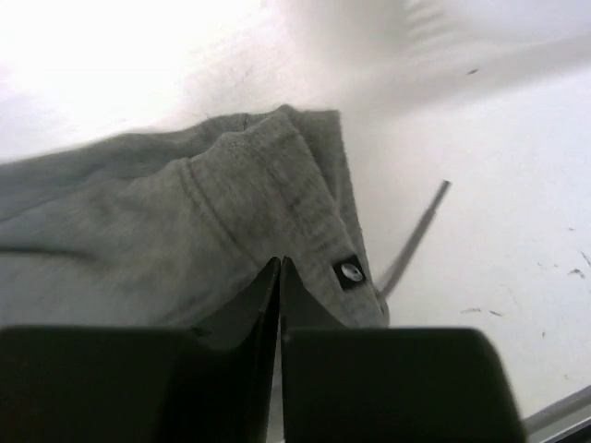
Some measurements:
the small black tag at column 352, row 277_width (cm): 1.2
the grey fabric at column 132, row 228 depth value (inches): 6.7
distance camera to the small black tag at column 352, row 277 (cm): 18.1
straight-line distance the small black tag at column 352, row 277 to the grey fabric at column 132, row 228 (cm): 10.8
